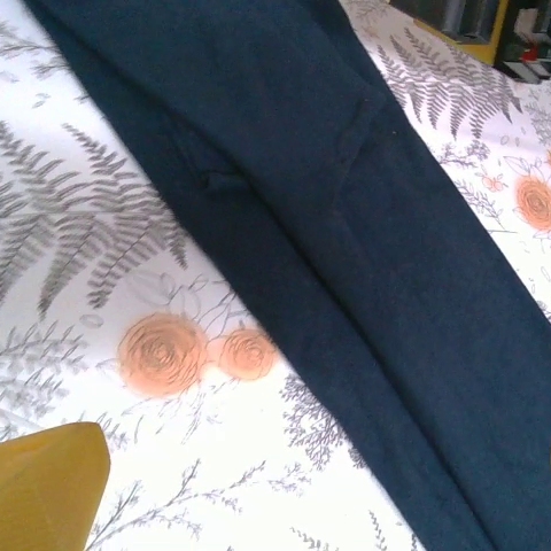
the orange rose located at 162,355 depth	213mm.
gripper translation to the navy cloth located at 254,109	Left 40mm, up 46mm, forward 199mm.
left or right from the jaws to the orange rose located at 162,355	Left.
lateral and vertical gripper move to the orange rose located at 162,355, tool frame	Left 78mm, down 55mm.
